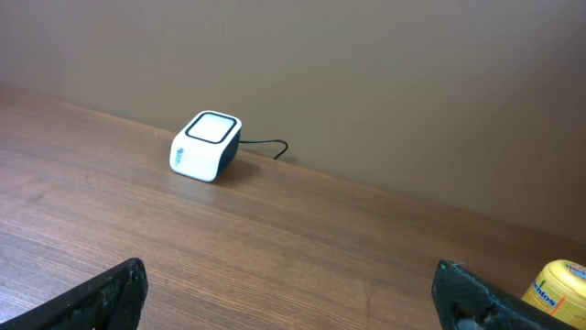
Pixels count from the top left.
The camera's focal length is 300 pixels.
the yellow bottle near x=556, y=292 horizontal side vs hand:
Right
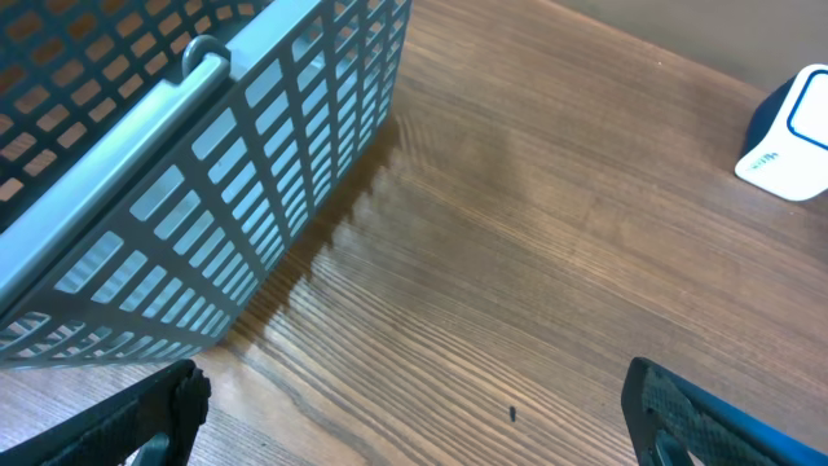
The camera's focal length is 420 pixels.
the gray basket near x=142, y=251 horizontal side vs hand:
Left
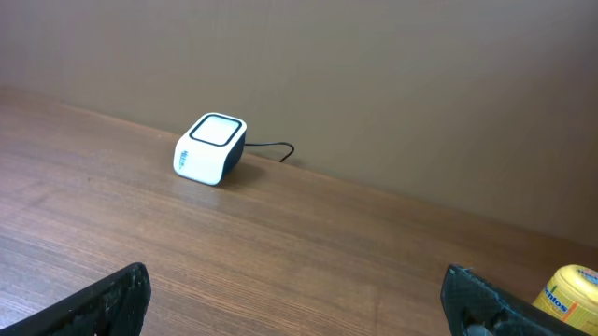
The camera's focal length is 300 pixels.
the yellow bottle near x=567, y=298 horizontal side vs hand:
Right
